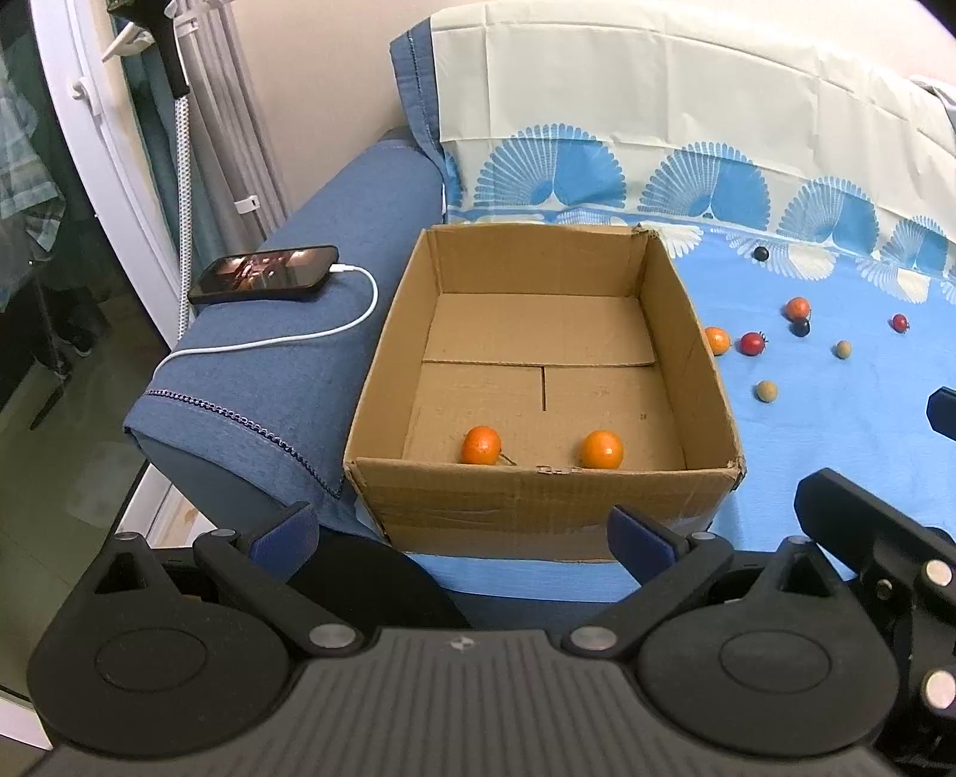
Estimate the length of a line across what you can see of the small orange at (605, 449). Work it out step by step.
Actual size ≈ 3.8 cm
Opposite edges: (579, 449), (623, 449)
Apparent size = 623 − 579 = 44 px
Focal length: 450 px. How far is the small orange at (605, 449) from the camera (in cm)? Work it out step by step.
Distance from the camera = focal length × actual size / apparent size = 450 × 3.8 / 44 = 38.9 cm
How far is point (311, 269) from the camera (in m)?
0.394
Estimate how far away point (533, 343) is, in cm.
50.5
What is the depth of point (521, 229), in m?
0.501
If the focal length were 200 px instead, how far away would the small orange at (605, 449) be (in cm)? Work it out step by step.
Distance from the camera = focal length × actual size / apparent size = 200 × 3.8 / 44 = 17.3 cm
